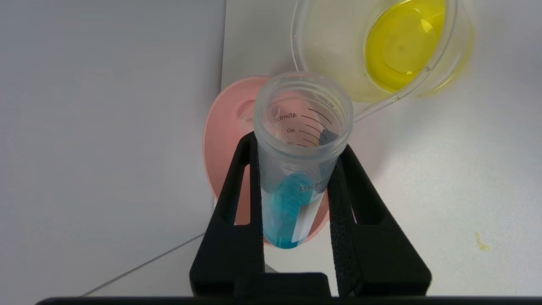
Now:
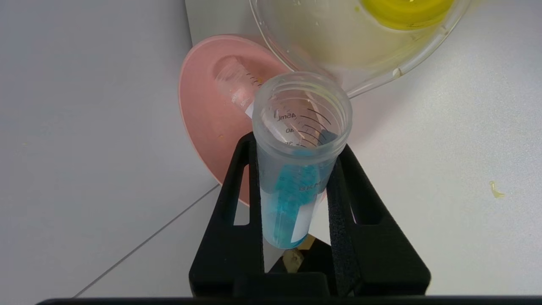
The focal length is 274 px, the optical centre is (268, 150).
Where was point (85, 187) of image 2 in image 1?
[96, 199]
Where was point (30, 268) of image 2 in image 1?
[16, 272]
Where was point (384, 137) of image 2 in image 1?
[380, 186]
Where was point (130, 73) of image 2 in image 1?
[164, 105]
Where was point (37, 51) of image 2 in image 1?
[99, 72]
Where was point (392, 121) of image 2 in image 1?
[387, 171]
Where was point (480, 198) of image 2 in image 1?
[468, 249]
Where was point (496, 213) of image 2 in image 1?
[484, 267]
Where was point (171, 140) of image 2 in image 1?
[182, 172]
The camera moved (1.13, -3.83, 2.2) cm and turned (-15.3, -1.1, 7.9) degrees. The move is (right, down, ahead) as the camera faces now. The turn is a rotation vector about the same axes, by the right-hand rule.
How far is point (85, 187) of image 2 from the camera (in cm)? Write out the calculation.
In image 1: (96, 199)
Lens distortion: small
Without the rotation = (96, 199) rotated by (15.3, 1.1, -7.9) degrees = (110, 147)
Disparity in y = 147 − 187 = -40 px
Pixels from centre = 147 − 150 = -3 px
Depth = (focal length × move down − pixels from centre × move ahead) / disparity = (274 × (-3.83) − (-3) × 2.2) / (-40) = (-1049.42 − (-6.6)) / (-40) = -1042.82 / (-40) = 26.1 cm
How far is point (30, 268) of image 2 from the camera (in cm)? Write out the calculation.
In image 1: (16, 272)
Lens distortion: small
Without the rotation = (16, 272) rotated by (15.3, 1.1, -7.9) degrees = (59, 220)
Disparity in y = 220 − 268 = -48 px
Pixels from centre = 220 − 150 = 70 px
Depth = (focal length × move down − pixels from centre × move ahead) / disparity = (274 × (-3.83) − 70 × 2.2) / (-48) = (-1049.42 − 154) / (-48) = -1203.42 / (-48) = 25.1 cm
